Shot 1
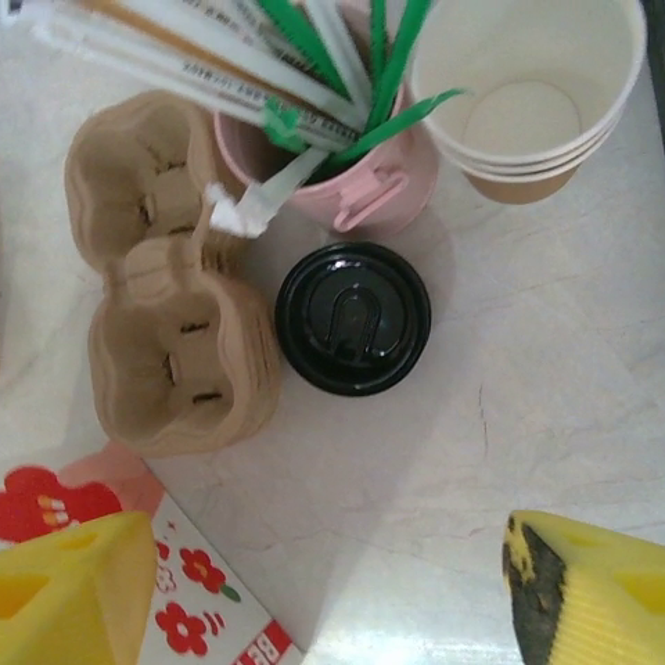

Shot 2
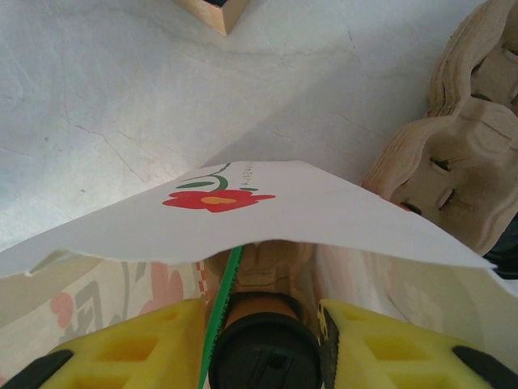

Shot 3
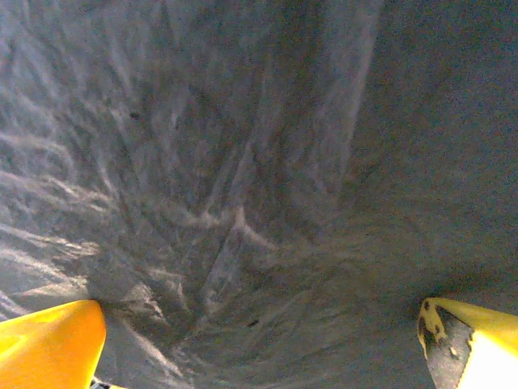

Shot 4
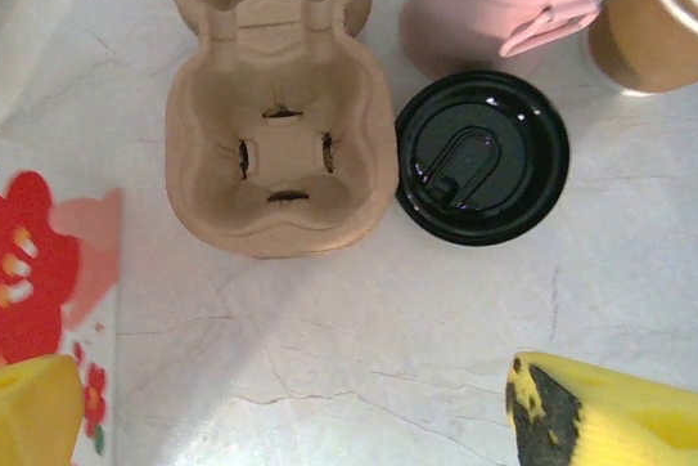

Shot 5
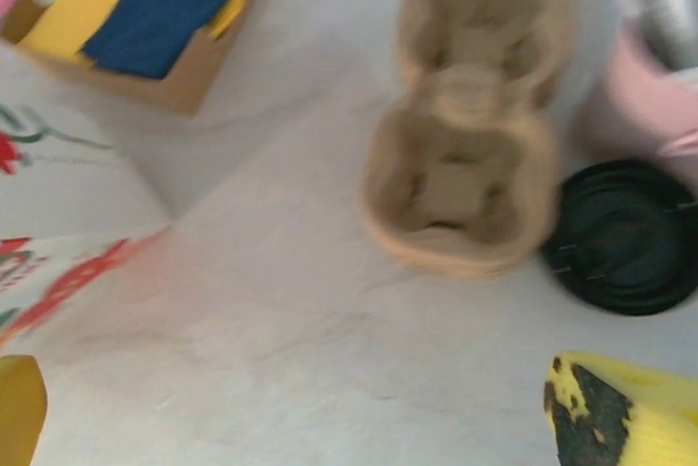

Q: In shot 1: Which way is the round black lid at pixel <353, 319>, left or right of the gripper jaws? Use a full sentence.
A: Relative to the gripper, the round black lid at pixel <353, 319> is on the right.
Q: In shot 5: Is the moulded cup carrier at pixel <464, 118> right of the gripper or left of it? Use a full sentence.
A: To reach the moulded cup carrier at pixel <464, 118>, the hand has to go right.
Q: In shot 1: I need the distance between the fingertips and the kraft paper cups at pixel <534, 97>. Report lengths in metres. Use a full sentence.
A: The distance separating the kraft paper cups at pixel <534, 97> from the fingertips is 0.290 m.
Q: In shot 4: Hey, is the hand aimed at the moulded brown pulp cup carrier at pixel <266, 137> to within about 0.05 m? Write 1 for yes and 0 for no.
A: 1
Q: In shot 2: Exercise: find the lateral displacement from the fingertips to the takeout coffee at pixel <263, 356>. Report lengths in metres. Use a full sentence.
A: For the fingers to line up with the takeout coffee at pixel <263, 356>, the hand should shift 0.004 m to the right.
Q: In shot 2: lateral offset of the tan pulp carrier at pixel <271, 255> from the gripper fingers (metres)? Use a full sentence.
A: The side offset from the fingertips to the tan pulp carrier at pixel <271, 255> works out to 0.013 m to the right.
